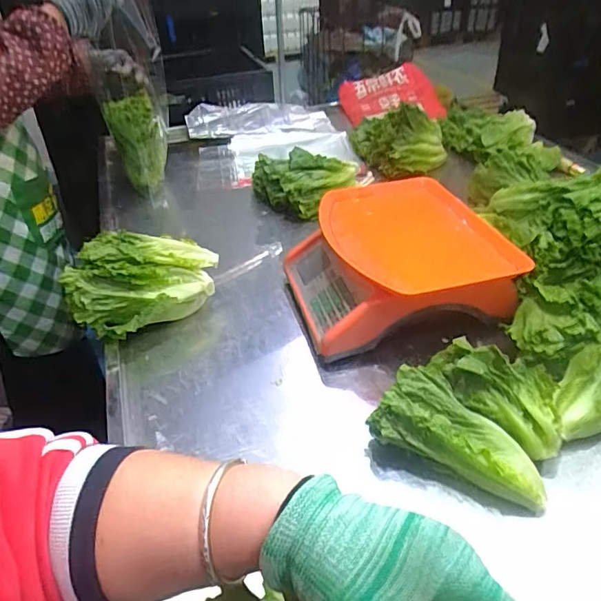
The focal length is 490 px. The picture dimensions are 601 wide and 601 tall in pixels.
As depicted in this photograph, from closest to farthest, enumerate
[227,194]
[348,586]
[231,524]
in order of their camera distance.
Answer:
[348,586], [231,524], [227,194]

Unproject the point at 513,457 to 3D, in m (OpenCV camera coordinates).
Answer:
(0.220, 0.162, 0.510)

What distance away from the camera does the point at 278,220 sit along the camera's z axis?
40.80 inches

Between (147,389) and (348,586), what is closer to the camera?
(348,586)

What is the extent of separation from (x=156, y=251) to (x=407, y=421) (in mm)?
440

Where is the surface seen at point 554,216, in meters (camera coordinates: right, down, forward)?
(0.377, -0.124, 0.733)

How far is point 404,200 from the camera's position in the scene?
0.801 m

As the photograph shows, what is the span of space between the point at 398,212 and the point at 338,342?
25.6 centimetres

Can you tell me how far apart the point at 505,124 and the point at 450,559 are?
1.234 metres

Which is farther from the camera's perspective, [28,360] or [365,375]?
[28,360]

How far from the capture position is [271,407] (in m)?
0.645

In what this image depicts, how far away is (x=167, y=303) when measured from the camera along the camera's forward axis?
722 millimetres

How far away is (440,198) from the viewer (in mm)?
790

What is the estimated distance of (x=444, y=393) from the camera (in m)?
0.553

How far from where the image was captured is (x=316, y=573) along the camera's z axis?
213 millimetres

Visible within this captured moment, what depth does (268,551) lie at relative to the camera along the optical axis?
226 mm

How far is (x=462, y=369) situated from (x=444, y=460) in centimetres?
11.0

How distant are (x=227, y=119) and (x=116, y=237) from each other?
78.9cm

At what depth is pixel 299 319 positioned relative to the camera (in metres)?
0.752

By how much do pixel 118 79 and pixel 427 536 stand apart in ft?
4.211

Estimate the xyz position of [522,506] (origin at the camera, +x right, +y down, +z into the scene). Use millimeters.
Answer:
(221, 206, 494)

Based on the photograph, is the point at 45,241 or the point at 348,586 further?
the point at 45,241

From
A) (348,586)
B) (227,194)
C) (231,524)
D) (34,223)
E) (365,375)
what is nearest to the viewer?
(348,586)
